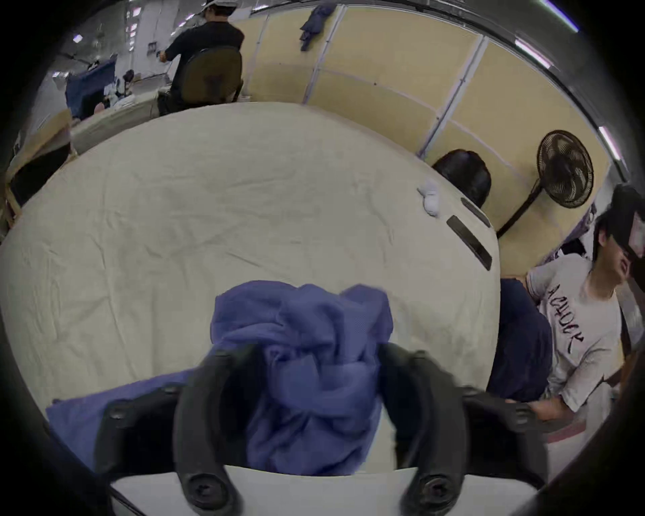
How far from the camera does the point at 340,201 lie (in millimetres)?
293

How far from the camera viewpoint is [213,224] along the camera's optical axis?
200mm

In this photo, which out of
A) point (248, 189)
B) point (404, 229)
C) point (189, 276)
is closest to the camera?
point (189, 276)

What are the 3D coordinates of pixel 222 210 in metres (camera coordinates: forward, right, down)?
(0.216, -0.126, -0.061)

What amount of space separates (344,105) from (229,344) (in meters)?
1.456

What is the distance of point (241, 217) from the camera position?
0.715 ft

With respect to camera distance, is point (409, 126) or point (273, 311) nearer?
point (273, 311)

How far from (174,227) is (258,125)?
421 millimetres

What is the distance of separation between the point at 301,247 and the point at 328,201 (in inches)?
4.16

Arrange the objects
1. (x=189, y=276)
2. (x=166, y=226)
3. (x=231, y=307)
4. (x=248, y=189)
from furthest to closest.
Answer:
(x=248, y=189) > (x=166, y=226) > (x=189, y=276) > (x=231, y=307)

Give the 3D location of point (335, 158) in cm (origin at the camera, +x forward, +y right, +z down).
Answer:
(39.6, 2.9, -23.0)

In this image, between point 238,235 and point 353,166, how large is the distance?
0.311 metres

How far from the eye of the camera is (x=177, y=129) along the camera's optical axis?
34.1cm

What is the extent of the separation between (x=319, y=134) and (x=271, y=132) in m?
0.150

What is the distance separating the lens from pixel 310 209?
0.261m

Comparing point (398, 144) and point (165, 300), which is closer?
point (165, 300)

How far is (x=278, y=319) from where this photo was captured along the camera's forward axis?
11.5 centimetres

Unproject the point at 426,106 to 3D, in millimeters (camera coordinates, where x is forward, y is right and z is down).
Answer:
(743, 581, -856)

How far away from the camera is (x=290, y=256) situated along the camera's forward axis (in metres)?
0.206

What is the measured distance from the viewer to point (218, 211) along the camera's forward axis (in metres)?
0.213

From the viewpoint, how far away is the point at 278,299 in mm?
123

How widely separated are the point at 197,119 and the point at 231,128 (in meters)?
0.190
